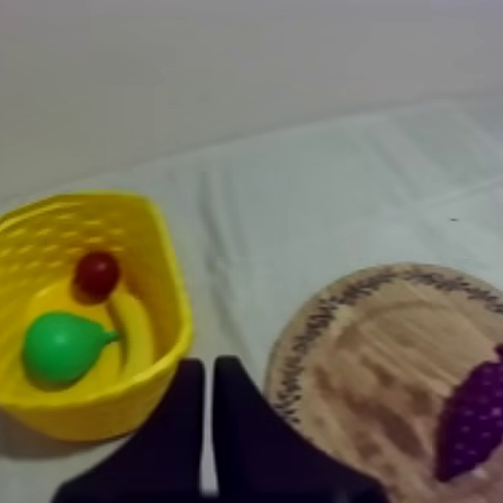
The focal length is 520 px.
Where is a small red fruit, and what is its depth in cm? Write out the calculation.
Position in the image: (98, 272)
Edge pixels: (96, 250), (96, 303)
Apparent size = 303 - 250 = 53 px
Physical size: about 5.5 cm
Distance = focal length * physical size / apparent size = 520 * 5.5 / 53 = 54.0 cm
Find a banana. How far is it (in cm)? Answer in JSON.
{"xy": [137, 321], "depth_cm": 50.7}
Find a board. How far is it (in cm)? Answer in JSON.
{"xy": [377, 363], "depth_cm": 47.7}
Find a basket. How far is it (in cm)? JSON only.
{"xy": [83, 410], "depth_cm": 38.4}
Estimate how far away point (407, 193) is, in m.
0.635
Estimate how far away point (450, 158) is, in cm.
66.9
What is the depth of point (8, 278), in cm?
49.5
